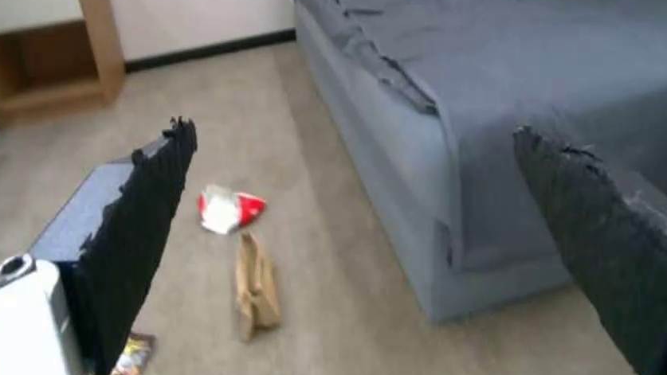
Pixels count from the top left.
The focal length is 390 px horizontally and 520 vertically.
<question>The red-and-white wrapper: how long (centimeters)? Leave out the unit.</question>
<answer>14.1</answer>
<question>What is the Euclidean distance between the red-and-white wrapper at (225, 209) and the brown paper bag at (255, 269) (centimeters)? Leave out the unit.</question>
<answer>21.0</answer>
